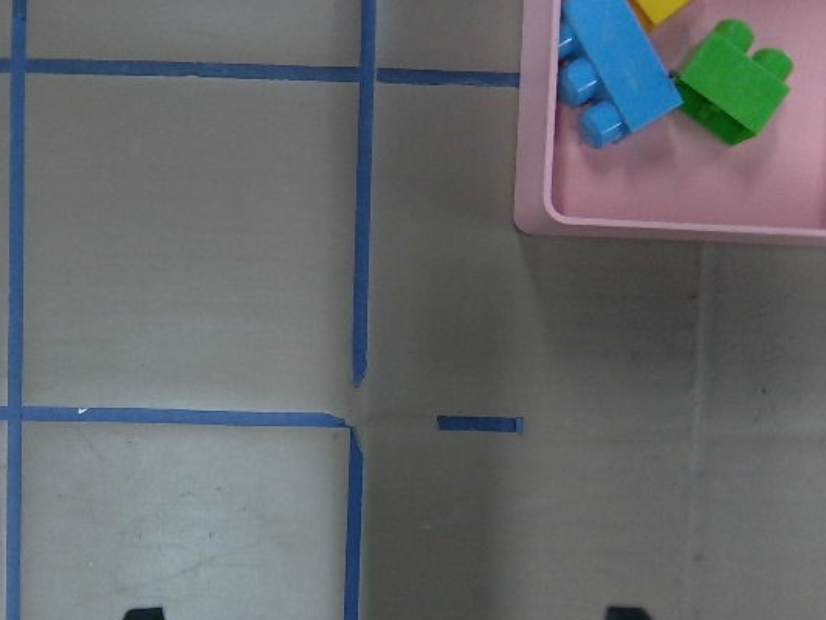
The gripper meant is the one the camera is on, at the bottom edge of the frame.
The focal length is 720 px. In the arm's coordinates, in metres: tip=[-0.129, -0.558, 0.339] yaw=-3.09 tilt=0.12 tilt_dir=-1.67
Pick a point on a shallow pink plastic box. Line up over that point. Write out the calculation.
Shallow pink plastic box: at (665, 183)
Spot straight below the gripper: (348, 444)
Error right in the image ≈ 0.223 m
Error up in the image ≈ 0.176 m
Image right, in the arm's axes = (cos(yaw), sin(yaw)) = (cos(-3.09), sin(-3.09)) = (-0.999, -0.052)
Image up, in the arm's axes = (-sin(yaw), cos(yaw)) = (0.052, -0.999)
Move = error right * image right + error up * image up = 0.223 * (-0.999, -0.052) + 0.176 * (0.052, -0.999) = (-0.214, -0.187) m
Target = tip + move = (-0.129, -0.558) + (-0.214, -0.187) = (-0.343, -0.745) m
Length of the move = sqrt((-0.214)^2 + (-0.187)^2) = 0.284 m
Lined up before moving (within 0.02 m)? 0.284 >= 0.02, so no
